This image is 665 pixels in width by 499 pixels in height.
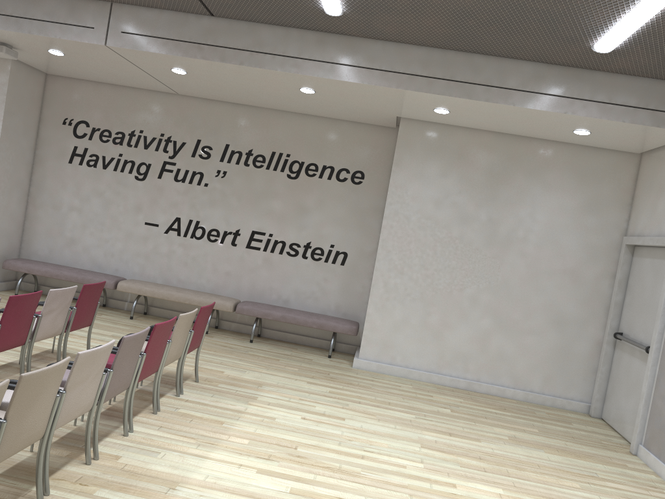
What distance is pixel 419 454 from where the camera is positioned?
204 inches

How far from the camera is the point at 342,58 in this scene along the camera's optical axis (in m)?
6.41

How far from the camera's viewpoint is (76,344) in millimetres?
6808

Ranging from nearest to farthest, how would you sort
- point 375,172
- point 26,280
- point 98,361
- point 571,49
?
point 98,361, point 571,49, point 375,172, point 26,280

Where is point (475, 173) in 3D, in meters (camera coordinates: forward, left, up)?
(7.80, -1.94, 1.04)

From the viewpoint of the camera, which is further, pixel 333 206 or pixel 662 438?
pixel 333 206

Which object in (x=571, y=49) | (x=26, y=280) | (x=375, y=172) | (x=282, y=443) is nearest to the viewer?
(x=282, y=443)

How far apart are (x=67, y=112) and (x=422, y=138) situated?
569cm

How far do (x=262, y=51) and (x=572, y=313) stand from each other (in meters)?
5.20

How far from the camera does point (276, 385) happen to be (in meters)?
6.53

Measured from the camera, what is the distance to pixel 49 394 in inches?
127

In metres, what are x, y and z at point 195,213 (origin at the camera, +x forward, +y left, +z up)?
(9.07, 2.15, 0.58)

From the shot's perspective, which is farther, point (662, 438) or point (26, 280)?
point (26, 280)

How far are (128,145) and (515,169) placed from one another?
5.92 meters

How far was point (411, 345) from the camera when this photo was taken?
7.94m

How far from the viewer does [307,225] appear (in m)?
8.91

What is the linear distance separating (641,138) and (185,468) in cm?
603

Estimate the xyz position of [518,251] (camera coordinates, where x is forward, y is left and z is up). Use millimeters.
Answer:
(7769, -2510, -23)

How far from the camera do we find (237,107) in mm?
8964

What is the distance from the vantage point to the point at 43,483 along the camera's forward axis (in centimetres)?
347

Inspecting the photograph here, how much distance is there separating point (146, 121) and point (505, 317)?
620 centimetres

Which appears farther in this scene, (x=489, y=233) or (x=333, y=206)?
(x=333, y=206)

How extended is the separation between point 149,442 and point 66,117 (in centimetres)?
664
